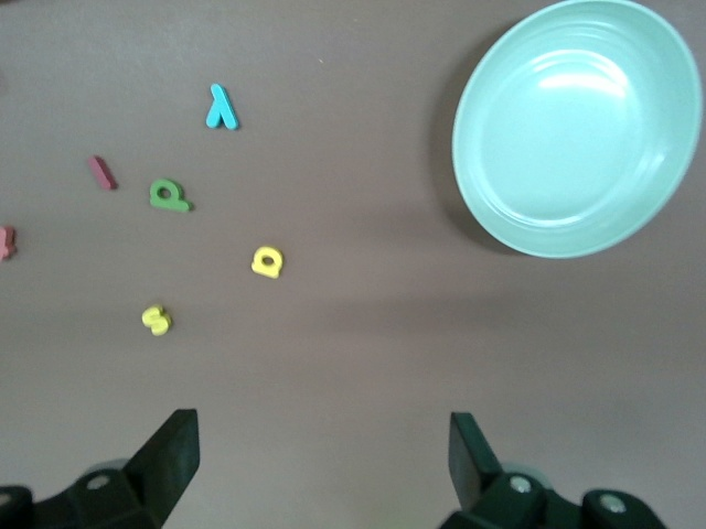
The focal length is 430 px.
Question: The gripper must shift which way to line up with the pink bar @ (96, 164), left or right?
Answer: I'm going with left.

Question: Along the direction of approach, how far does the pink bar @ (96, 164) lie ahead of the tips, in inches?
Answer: I'd say 7.9 inches.

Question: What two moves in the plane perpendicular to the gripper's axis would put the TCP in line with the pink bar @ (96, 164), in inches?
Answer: It's 7.9 inches left and 4.8 inches up.

